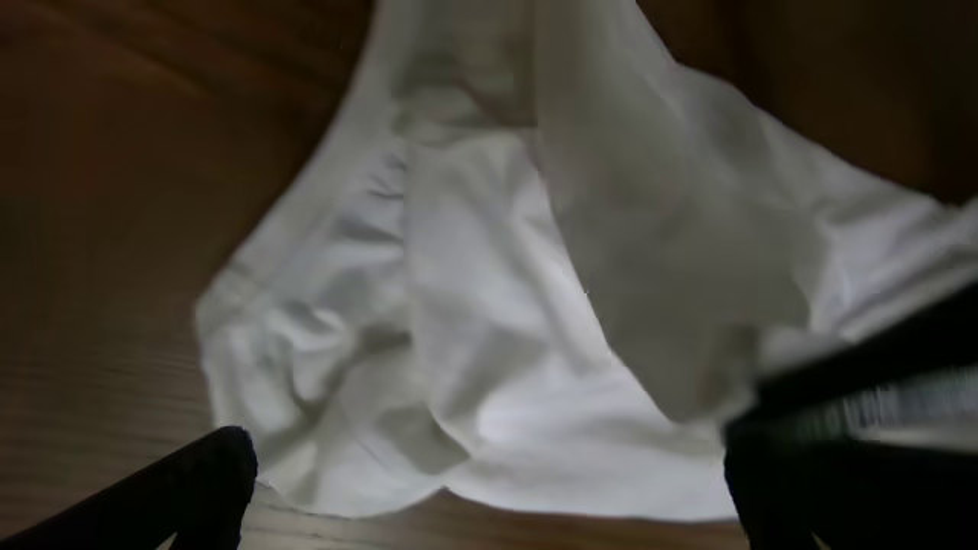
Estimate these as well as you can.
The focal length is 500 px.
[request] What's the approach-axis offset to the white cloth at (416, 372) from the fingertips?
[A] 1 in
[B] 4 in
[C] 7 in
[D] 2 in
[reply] B
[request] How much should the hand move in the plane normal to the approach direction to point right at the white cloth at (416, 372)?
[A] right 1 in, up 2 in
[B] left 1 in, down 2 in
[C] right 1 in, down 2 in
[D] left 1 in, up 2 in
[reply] B
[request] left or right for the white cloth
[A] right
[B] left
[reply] B
